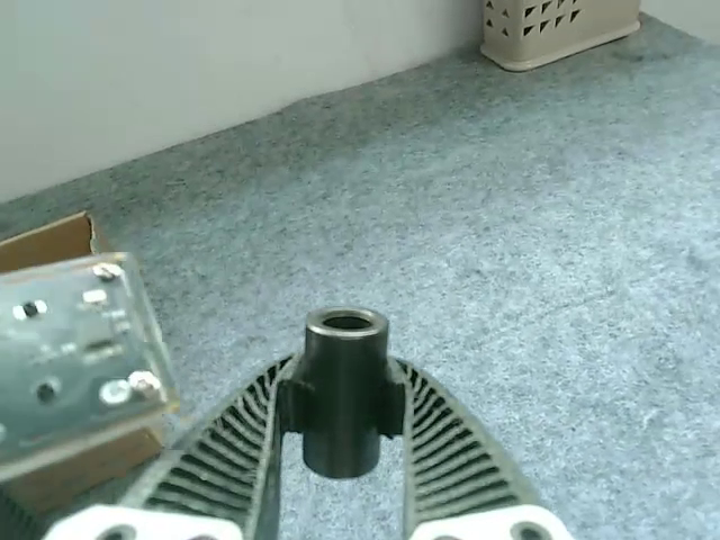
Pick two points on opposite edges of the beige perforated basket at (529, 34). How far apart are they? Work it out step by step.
True size ≈ 13.3 cm
Opposite edges: (484, 35), (626, 35)
Size in the image = 626 - 484 = 142 px
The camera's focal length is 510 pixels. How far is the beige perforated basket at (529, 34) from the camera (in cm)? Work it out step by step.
Distance = focal length * true size / size in the image = 510 * 13.3 / 142 = 47.8 cm
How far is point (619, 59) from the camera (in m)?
0.456
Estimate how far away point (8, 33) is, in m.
0.352
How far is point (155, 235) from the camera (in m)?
0.369
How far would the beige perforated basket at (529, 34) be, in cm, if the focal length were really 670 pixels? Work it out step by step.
Distance = focal length * true size / size in the image = 670 * 13.3 / 142 = 62.8 cm
